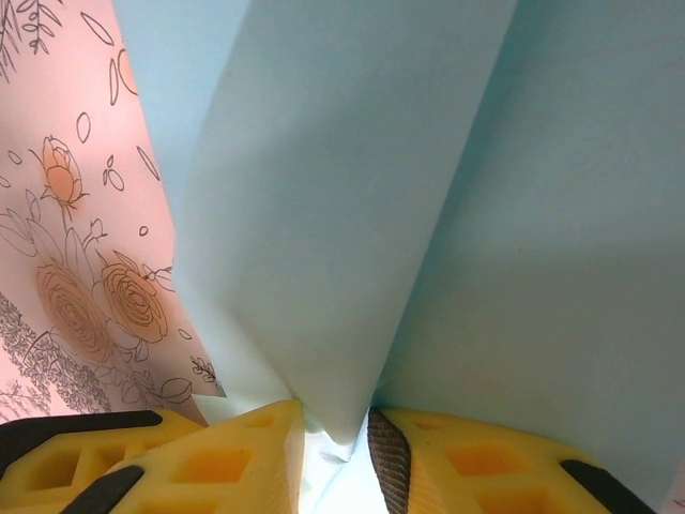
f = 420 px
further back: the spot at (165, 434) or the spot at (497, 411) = the spot at (165, 434)
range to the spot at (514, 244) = 2.4 inches
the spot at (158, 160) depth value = 3.5 inches
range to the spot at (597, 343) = 2.4 inches
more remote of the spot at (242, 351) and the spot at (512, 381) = the spot at (242, 351)
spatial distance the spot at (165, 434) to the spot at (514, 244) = 4.1 inches
